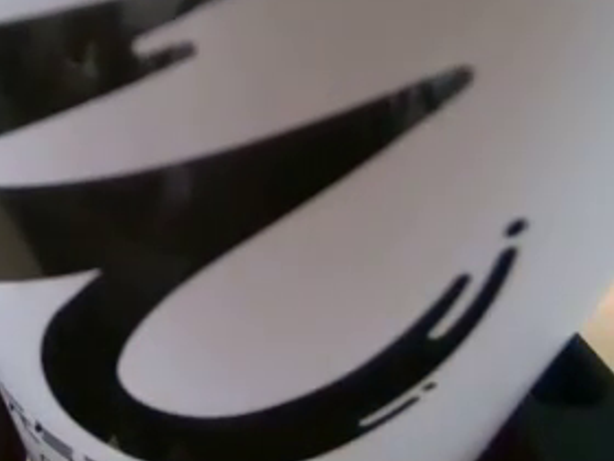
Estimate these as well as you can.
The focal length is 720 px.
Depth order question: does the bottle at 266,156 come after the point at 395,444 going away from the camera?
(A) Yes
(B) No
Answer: (B)
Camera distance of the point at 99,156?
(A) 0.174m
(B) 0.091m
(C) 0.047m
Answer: (C)
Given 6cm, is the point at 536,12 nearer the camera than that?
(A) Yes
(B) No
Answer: (A)
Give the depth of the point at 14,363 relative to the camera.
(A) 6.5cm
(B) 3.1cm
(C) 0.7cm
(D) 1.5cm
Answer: (A)
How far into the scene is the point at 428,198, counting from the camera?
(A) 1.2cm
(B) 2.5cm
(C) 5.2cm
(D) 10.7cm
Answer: (C)
